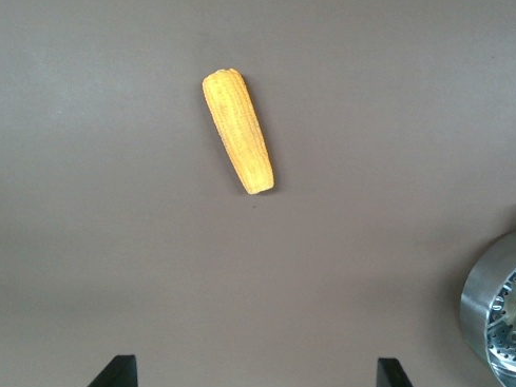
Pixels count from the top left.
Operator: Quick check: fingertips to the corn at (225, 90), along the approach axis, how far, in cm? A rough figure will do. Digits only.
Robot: 34
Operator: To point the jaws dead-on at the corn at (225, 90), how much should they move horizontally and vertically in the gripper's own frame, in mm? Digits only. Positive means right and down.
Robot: (-59, -173)
